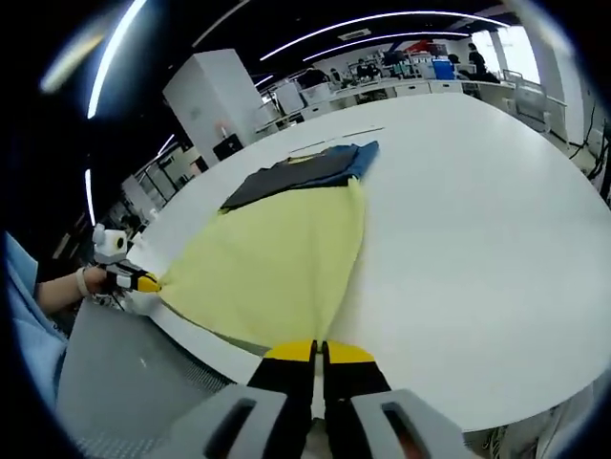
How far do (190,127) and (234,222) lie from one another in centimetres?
332.6

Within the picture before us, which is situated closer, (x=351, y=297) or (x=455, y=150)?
(x=351, y=297)

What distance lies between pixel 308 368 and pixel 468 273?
14.0 centimetres

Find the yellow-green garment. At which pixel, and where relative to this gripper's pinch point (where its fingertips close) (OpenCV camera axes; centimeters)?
(272, 268), offset (-6.1, -2.9, 9.8)

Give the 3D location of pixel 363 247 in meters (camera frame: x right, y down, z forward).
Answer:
(0.047, 0.003, 0.197)

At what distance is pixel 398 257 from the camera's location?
17.1cm

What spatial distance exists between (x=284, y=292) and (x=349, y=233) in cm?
9.2

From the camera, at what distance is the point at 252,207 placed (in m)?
0.378

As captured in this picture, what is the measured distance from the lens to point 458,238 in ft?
0.504

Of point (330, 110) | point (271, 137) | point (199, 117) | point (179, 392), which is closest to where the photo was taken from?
point (179, 392)

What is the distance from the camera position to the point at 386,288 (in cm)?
15.6

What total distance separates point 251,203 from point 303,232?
201mm

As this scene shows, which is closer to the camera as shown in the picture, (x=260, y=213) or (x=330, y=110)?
(x=260, y=213)

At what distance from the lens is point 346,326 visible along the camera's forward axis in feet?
0.480

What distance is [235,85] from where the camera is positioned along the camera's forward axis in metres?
2.193

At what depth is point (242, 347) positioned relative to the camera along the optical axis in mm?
165

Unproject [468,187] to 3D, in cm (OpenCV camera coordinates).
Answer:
(18.7, -7.0, 18.8)

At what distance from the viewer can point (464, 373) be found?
82 mm

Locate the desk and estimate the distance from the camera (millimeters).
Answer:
(477, 210), 162 millimeters

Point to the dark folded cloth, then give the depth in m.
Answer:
(301,170), 0.398 m
